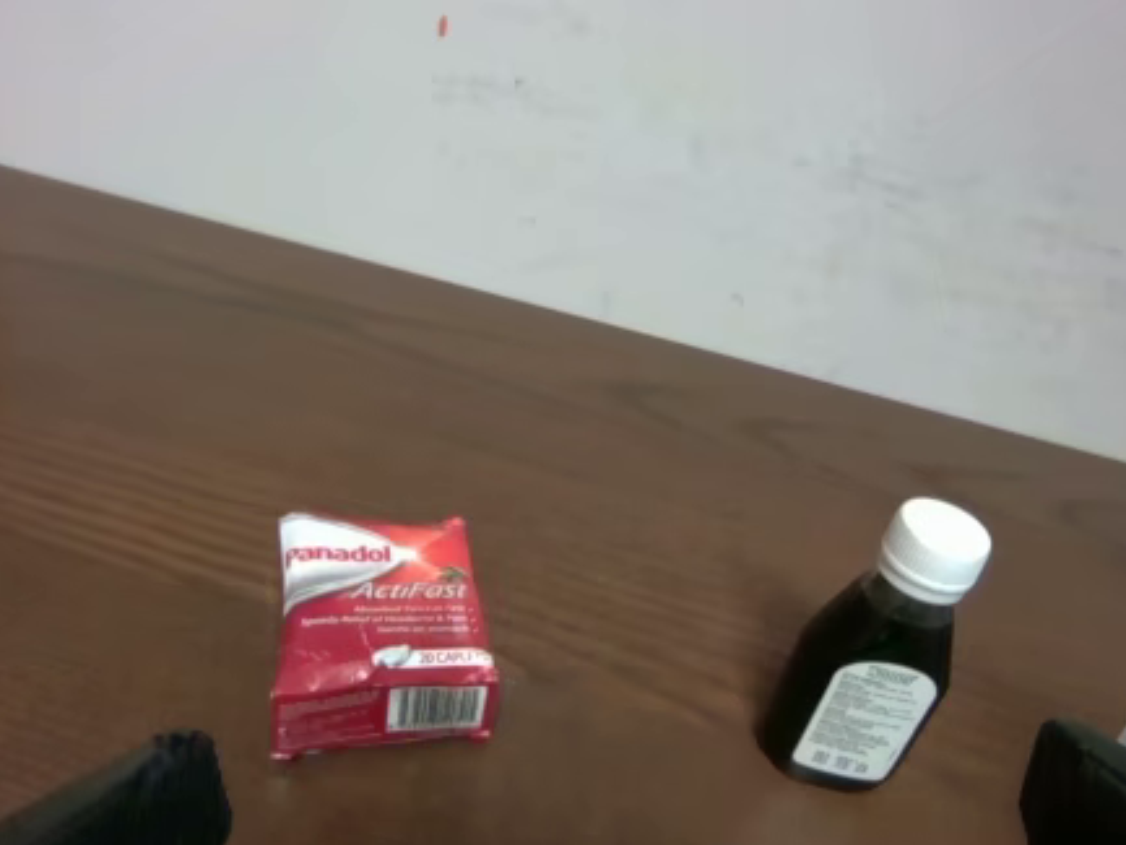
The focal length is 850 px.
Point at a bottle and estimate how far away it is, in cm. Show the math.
Position in the image: (867, 674)
Edges: (824, 609), (946, 688)
Span in the image = sqrt((946 - 824)^2 + (688 - 609)^2) = 145 px
Actual span ≈ 4.7 cm
Distance from the camera = focal length * actual span / span in the image = 850 * 4.7 / 145 = 27.6 cm
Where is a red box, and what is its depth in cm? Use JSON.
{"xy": [386, 679], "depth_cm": 26.5}
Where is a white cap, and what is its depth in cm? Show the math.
Position in the image: (937, 544)
Edges: (888, 529), (978, 574)
Span in the image = sqrt((978 - 888)^2 + (574 - 529)^2) = 101 px
Actual span ≈ 3.0 cm
Distance from the camera = focal length * actual span / span in the image = 850 * 3.0 / 101 = 25.2 cm
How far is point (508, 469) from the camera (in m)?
0.44
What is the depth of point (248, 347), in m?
0.48
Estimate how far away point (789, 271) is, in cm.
57.7
